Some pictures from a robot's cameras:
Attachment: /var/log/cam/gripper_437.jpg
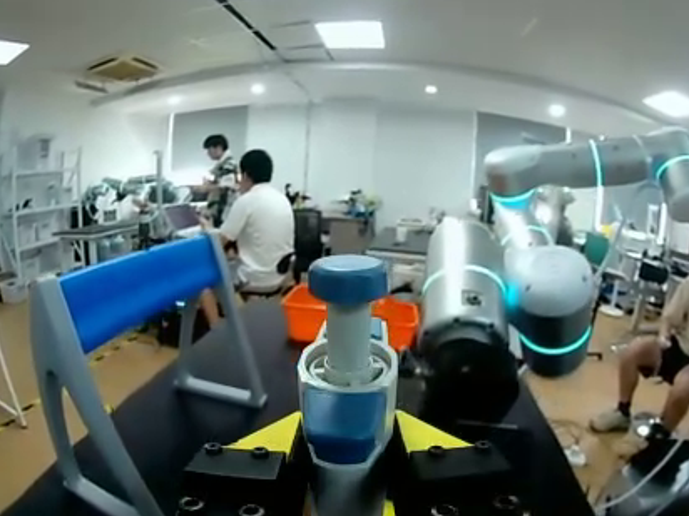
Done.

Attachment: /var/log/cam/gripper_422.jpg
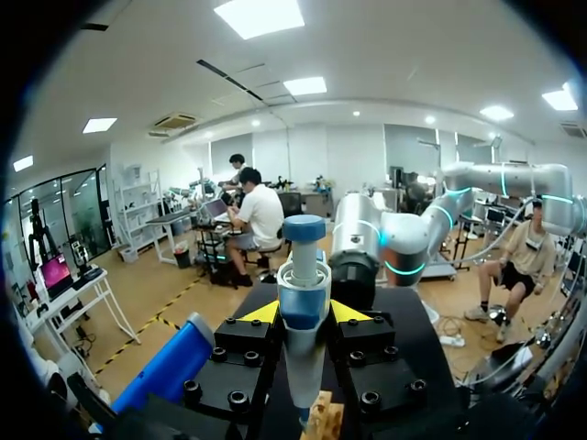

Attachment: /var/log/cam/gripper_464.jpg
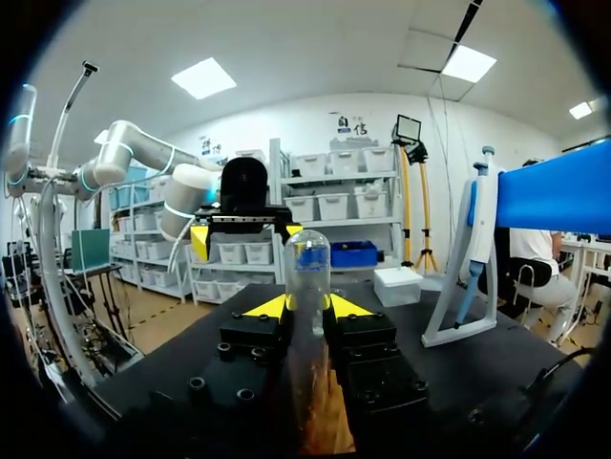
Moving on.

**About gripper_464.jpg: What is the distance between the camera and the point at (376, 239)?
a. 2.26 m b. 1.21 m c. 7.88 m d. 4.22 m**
a.

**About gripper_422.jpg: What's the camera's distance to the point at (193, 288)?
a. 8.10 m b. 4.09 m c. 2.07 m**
c.

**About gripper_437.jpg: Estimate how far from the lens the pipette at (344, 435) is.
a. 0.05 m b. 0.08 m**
b.

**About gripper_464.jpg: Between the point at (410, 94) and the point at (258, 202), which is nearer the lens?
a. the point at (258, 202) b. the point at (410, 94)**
a.

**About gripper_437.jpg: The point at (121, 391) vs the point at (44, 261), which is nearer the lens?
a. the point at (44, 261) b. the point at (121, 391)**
b.

